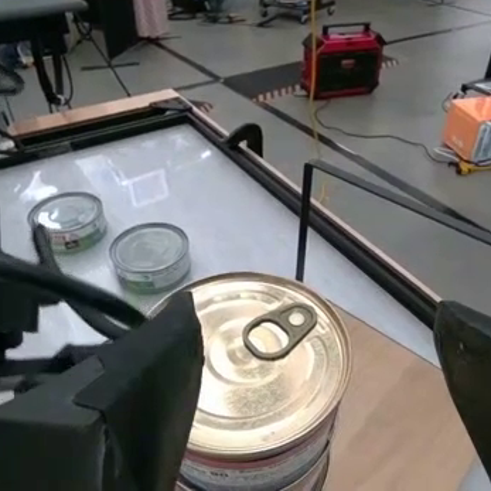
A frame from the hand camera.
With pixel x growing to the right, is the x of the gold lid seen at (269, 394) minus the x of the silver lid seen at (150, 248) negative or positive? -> positive
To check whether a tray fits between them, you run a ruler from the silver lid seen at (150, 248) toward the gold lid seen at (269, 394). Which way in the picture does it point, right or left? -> right
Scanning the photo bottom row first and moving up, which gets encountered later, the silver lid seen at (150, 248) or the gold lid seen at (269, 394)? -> the silver lid
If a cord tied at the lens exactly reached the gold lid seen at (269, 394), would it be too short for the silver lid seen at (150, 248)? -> yes
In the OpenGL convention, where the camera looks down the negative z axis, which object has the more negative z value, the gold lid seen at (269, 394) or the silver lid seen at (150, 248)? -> the silver lid
